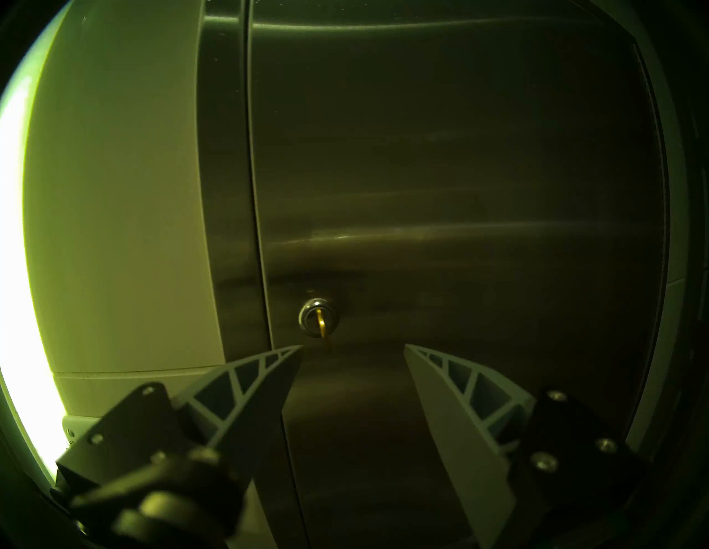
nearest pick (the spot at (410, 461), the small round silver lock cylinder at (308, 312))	the small round silver lock cylinder at (308, 312)
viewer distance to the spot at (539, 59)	14.2cm
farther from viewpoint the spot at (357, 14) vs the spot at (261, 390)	the spot at (357, 14)
